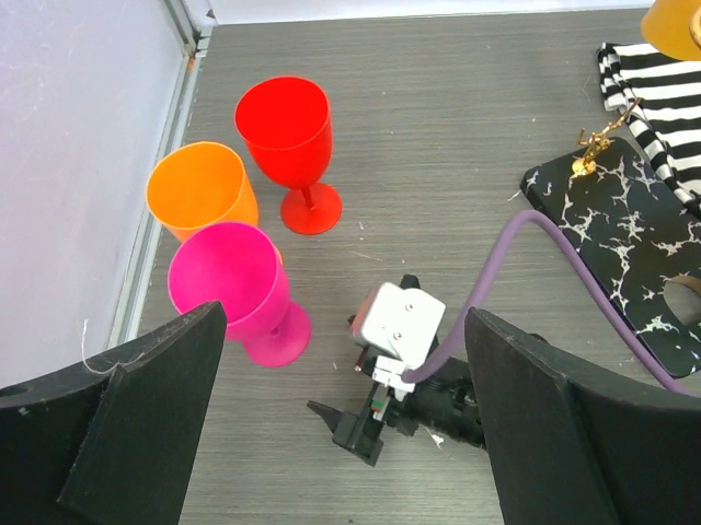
### How big is the depth gap between the surface at x=150, y=453 and the surface at x=70, y=396 in meters? Tell me briefly.
In this image, the surface at x=150, y=453 is behind the surface at x=70, y=396 by roughly 0.026 m.

### Depth reading at the surface at x=322, y=444 in meters? Tell me briefly.
The surface at x=322, y=444 appears at a camera distance of 0.411 m.

### Tell me if the surface at x=290, y=66 is nearer to the camera than 1.6 m. Yes or no?
Yes

### the depth at the surface at x=33, y=83 in meters? Tell me briefly.
Looking through the camera, the surface at x=33, y=83 is about 0.408 m away.

